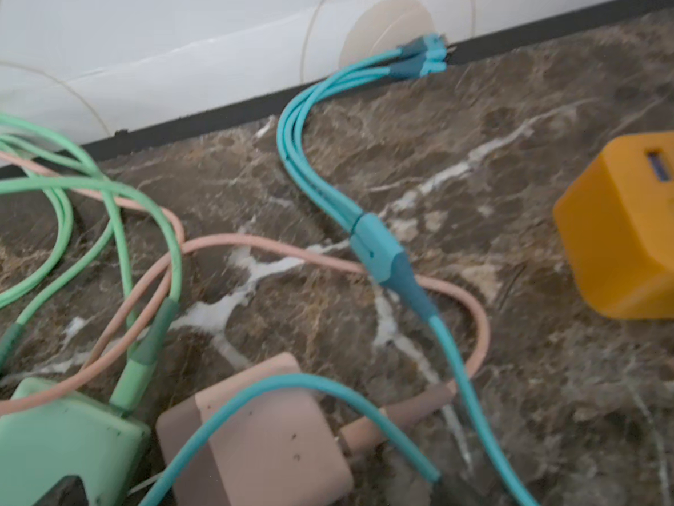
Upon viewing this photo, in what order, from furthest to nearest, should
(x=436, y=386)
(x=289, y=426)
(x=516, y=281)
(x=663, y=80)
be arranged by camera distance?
1. (x=663, y=80)
2. (x=516, y=281)
3. (x=436, y=386)
4. (x=289, y=426)

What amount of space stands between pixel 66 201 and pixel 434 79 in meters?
0.188

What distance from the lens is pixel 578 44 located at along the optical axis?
0.733 ft

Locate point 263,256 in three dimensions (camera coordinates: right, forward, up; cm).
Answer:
(-3.2, 15.9, -0.2)

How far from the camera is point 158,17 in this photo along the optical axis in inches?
7.39

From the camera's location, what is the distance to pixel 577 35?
227 millimetres

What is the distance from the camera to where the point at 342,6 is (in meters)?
0.221

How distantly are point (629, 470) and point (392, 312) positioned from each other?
79 millimetres

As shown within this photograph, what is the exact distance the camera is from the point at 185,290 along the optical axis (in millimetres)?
149

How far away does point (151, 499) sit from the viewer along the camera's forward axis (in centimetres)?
9.2

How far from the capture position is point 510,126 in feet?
0.644

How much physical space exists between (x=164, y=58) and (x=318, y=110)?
9.0 centimetres

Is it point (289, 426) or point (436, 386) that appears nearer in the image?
point (289, 426)

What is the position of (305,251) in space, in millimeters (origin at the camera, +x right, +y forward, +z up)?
(-14, 155, 0)

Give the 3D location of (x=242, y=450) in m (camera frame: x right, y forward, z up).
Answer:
(-0.027, 0.100, -0.052)

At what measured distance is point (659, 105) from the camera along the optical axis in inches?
8.01

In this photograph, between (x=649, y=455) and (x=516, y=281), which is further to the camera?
(x=516, y=281)

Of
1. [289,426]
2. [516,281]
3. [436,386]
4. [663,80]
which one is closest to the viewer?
[289,426]

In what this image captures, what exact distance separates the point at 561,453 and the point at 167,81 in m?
0.236

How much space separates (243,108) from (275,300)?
4.94 inches

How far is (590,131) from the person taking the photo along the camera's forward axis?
0.643ft

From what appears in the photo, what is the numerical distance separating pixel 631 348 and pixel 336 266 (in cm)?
10.0

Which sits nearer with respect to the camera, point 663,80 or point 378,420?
point 378,420
